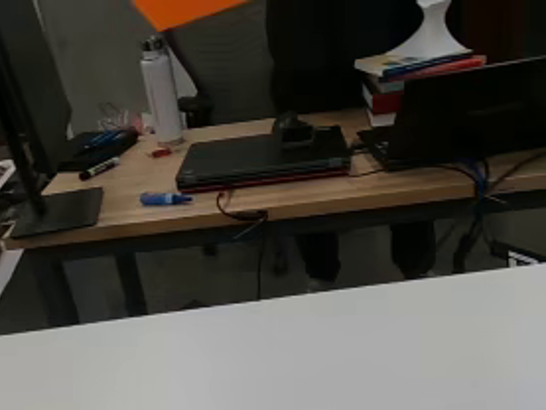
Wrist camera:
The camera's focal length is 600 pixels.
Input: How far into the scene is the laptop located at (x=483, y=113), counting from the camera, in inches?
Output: Around 43.1 in.
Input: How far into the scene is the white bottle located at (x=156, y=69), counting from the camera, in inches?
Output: Around 55.7 in.
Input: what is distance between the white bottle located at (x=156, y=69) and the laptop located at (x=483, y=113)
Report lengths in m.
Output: Roughly 0.731 m.
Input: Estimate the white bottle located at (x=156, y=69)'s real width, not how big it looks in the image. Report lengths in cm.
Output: About 6.7 cm.
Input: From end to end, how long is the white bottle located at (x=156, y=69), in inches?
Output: It measures roughly 10.3 in.
